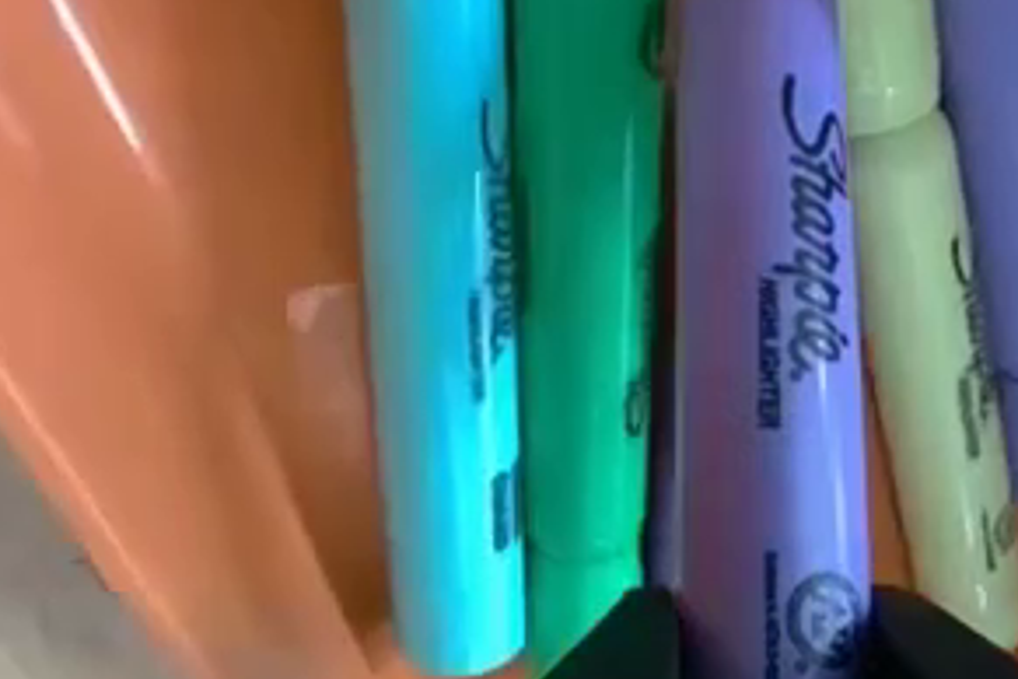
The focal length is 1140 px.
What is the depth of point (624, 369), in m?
0.13
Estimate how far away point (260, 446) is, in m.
0.14
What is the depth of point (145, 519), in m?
0.10
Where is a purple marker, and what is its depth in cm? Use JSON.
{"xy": [753, 407], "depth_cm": 9.6}
